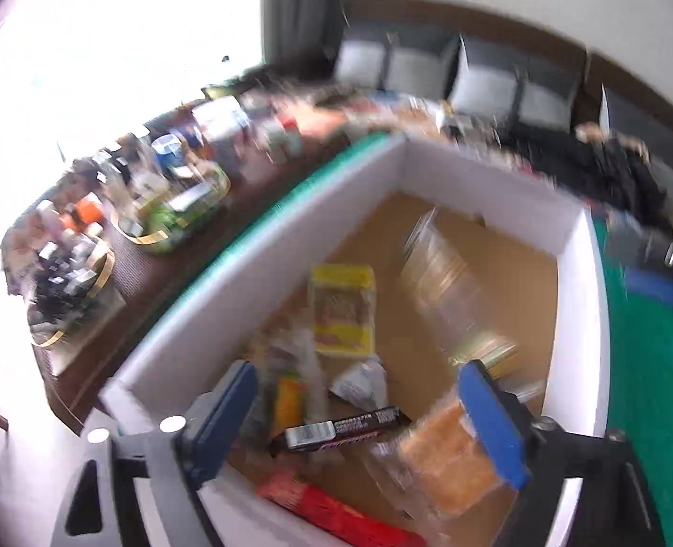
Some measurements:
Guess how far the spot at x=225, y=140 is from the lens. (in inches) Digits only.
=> 23.3
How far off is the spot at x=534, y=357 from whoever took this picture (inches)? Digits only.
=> 10.5
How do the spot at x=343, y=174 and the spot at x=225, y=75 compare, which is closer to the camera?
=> spot at x=343, y=174
